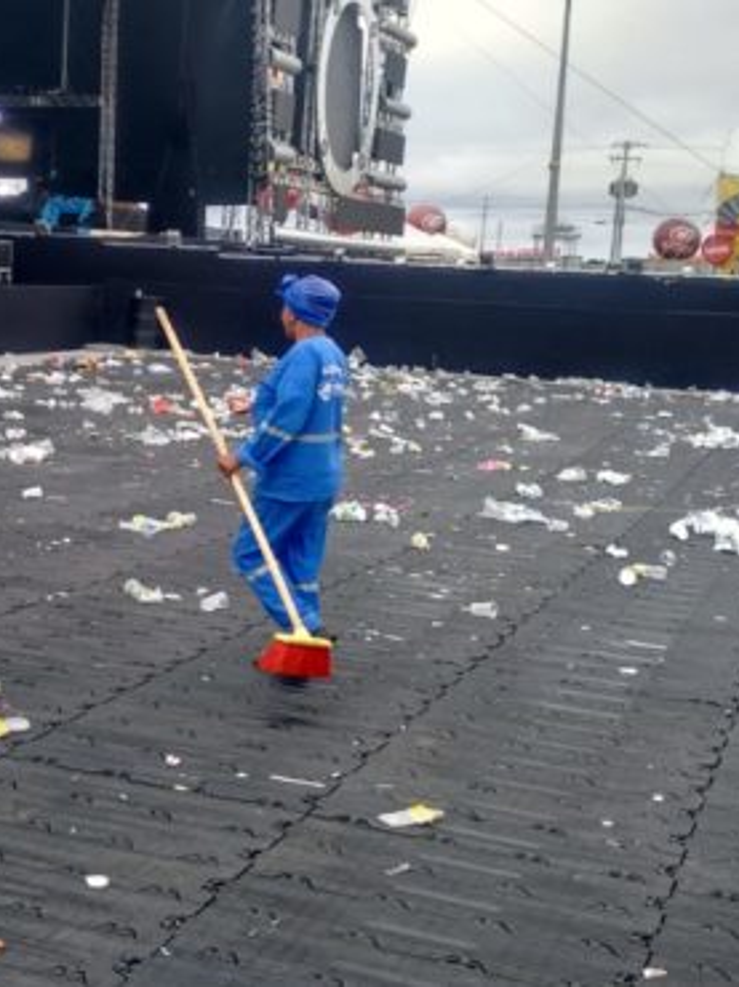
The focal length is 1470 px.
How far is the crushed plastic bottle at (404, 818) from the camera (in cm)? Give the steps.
Edges: (374, 821), (444, 812)
True span ≈ 25.1 cm
Span in the image = √((444 - 374)² + (821 - 812)²) = 71 px
Distance = focal length × true span / span in the image = 1470 × 25.1 / 71 = 519.7 cm
